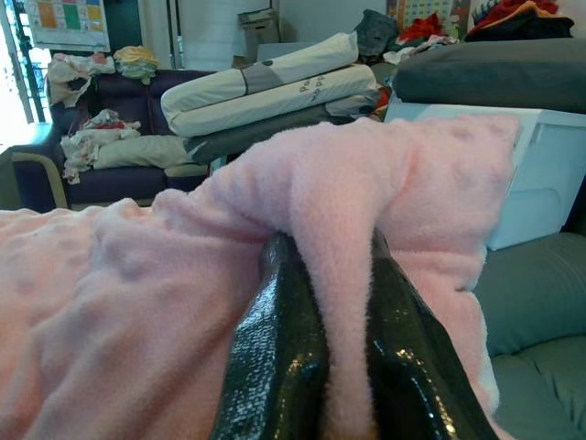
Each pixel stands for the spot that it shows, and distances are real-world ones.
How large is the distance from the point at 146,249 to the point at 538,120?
2.626 ft

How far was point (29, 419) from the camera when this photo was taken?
96 mm

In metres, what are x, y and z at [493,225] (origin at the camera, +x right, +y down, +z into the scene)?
(0.066, 0.003, 0.123)

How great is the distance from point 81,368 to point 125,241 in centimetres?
3.9

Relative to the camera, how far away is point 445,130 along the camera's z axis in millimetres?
134

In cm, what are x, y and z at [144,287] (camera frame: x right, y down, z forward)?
(-4.1, 2.0, 10.3)

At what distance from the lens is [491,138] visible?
13.3 centimetres

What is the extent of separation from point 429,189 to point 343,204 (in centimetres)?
5.1

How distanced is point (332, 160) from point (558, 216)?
99.4 cm

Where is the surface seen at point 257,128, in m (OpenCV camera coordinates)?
(-0.105, -0.260, 1.119)

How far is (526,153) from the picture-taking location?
0.702 metres

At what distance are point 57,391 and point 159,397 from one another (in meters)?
0.029

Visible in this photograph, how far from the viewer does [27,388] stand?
0.328 ft

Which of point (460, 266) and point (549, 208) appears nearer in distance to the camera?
point (460, 266)

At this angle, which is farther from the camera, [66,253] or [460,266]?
[66,253]

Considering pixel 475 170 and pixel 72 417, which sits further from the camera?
pixel 475 170

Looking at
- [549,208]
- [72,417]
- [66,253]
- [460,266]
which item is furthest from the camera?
[549,208]

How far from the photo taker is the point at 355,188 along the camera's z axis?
0.243ft

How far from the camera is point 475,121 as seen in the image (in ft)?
0.458

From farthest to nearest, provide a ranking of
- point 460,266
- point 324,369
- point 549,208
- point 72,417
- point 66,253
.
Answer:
point 549,208
point 66,253
point 460,266
point 72,417
point 324,369

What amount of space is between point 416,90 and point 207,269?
0.930m

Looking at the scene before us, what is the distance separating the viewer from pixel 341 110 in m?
1.089

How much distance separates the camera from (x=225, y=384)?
0.056m
